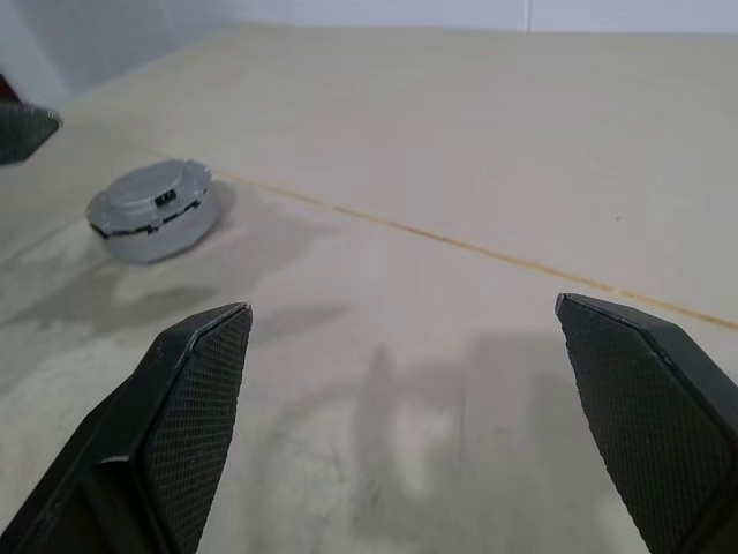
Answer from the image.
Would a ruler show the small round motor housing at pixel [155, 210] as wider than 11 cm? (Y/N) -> N
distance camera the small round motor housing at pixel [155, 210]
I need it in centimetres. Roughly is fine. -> 31 cm
